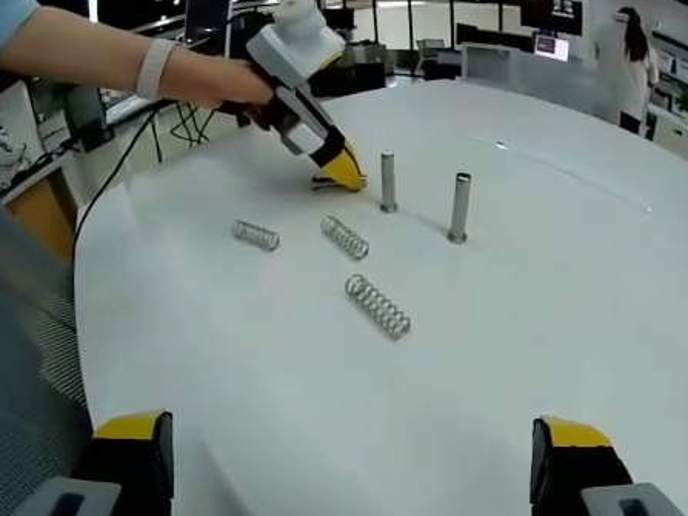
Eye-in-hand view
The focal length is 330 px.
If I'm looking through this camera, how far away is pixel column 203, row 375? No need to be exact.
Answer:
Depth: 7 inches.
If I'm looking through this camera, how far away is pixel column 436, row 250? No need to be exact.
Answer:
Depth: 10 inches.
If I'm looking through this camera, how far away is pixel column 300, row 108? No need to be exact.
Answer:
Depth: 11 inches.
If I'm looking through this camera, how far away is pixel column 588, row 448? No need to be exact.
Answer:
Depth: 2 inches.
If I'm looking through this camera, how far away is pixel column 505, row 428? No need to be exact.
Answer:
Depth: 5 inches.
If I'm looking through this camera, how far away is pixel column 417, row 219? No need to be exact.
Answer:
Depth: 12 inches.
